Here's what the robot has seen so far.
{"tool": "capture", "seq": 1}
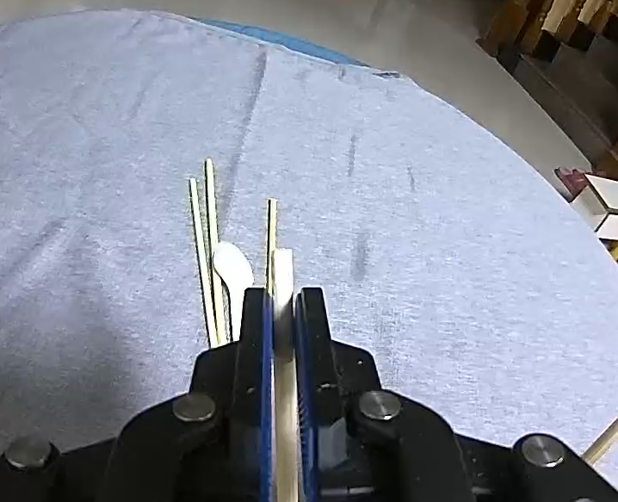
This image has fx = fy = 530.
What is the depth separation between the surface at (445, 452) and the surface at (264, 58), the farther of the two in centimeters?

by 56.4 centimetres

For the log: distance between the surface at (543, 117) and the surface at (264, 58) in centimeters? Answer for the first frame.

They're about 243.0 centimetres apart.

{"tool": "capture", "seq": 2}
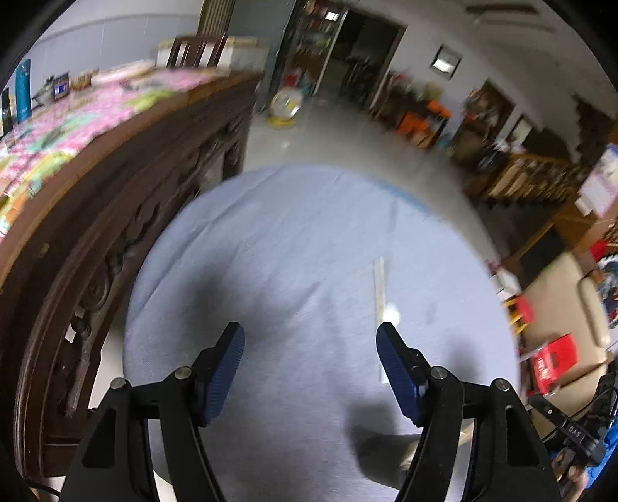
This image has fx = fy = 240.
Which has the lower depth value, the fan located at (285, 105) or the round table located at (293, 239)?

Looks like the round table.

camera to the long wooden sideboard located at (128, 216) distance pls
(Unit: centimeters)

Somewhere near 25.4 centimetres.

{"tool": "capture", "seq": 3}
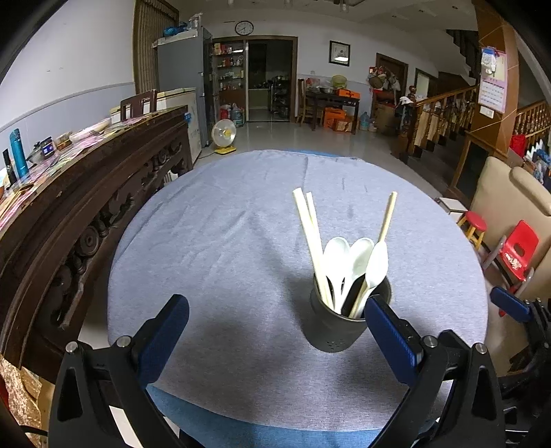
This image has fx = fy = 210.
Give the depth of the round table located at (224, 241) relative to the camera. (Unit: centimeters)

The round table located at (224, 241) sits about 38.6 centimetres away.

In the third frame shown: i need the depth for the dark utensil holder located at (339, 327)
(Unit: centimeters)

It's roughly 18.2 centimetres from the lens.

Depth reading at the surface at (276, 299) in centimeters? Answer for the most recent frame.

Maybe 29.5 centimetres.

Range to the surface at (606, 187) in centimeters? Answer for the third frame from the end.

That's 169.6 centimetres.

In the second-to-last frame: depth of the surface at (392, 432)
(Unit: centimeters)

About 27.5 centimetres from the camera.

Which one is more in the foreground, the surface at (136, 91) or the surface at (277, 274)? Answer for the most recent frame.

Pretty sure it's the surface at (277, 274).

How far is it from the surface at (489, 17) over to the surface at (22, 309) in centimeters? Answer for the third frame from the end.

Roughly 431.7 centimetres in a straight line.

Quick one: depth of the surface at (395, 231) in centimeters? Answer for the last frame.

Roughly 42.1 centimetres.

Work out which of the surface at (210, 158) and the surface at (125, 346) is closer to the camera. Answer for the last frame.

Closer: the surface at (125, 346)

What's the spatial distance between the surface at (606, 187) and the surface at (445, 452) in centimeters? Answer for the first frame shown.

My estimate is 195.2 centimetres.

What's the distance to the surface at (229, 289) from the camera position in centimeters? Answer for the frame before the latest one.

Depth: 34.7 centimetres.

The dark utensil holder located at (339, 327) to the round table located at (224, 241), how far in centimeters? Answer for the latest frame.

approx 26.8 centimetres

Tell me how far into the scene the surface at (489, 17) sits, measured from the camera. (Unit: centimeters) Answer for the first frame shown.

Roughly 380.7 centimetres from the viewpoint.

